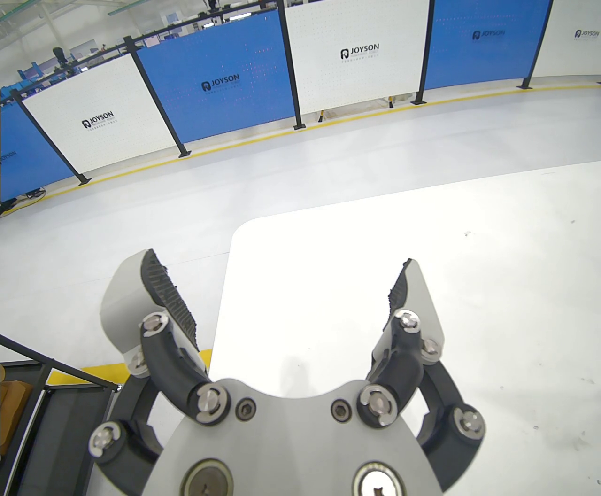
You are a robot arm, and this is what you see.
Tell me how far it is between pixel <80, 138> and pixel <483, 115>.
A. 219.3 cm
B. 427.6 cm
B
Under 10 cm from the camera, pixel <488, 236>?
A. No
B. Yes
A
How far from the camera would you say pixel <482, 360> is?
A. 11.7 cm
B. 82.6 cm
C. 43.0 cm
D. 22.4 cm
D
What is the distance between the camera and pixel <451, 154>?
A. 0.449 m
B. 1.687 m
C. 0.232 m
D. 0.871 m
B
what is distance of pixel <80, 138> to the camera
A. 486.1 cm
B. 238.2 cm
B
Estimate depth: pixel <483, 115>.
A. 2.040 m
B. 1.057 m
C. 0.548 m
A
